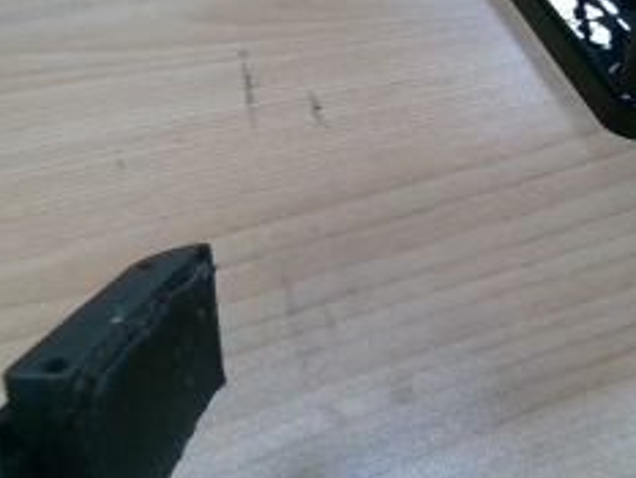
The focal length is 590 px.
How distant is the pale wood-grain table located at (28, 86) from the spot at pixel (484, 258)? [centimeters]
16.9
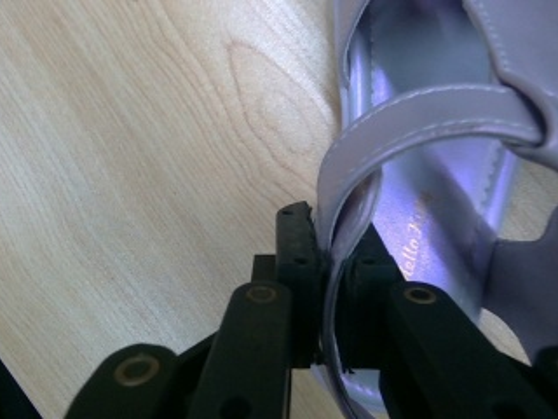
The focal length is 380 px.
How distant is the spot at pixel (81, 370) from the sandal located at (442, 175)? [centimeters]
14.0
